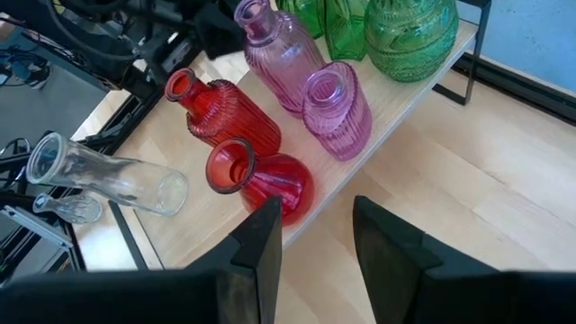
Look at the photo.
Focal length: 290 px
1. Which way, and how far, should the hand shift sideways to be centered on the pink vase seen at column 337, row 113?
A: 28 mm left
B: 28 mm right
B: 28 mm right
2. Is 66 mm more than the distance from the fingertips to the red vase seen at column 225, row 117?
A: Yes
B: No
B: No
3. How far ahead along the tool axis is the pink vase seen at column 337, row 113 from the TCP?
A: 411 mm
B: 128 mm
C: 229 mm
B: 128 mm
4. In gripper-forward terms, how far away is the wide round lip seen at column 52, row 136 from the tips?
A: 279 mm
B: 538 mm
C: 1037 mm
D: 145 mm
D: 145 mm
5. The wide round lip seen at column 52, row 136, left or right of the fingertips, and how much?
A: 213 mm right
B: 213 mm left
B: 213 mm left
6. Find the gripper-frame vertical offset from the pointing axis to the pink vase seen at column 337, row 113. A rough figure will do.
10 mm up
